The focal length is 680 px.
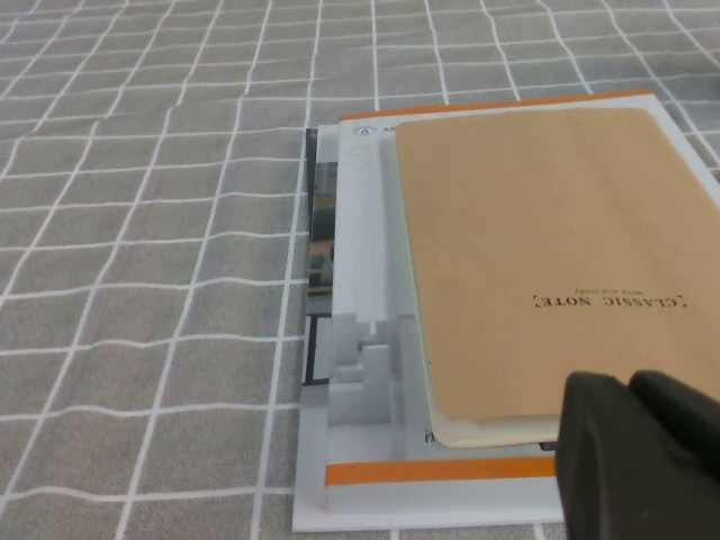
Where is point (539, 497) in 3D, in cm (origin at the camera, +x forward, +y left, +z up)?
(23.9, -6.5, -7.6)

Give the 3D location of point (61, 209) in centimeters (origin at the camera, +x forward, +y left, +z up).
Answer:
(42.0, 17.8, 4.3)

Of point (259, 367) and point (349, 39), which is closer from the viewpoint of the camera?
point (259, 367)

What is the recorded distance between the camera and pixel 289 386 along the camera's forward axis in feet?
0.987

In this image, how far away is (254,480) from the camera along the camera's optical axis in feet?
0.876

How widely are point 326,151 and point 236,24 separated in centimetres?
25.4

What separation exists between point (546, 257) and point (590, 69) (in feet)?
0.844

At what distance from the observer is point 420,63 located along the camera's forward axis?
0.527m

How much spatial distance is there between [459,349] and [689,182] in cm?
15.8

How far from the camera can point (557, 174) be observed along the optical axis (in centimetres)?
34.5

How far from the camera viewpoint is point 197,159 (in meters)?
0.453

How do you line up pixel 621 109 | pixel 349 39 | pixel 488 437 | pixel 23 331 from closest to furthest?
pixel 488 437 → pixel 23 331 → pixel 621 109 → pixel 349 39

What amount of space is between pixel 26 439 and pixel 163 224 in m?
0.151

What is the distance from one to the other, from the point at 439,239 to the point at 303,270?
0.263 ft

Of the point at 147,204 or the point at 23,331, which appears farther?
the point at 147,204

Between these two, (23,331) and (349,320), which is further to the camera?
(23,331)

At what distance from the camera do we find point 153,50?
23.57 inches

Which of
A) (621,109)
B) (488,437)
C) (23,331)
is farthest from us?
(621,109)

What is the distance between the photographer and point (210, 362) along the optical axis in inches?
12.41

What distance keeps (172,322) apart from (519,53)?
34.6 cm

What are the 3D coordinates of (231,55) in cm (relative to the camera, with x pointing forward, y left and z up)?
(57.4, 10.2, 18.8)

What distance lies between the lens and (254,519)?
0.836 ft

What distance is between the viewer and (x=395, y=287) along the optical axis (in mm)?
316
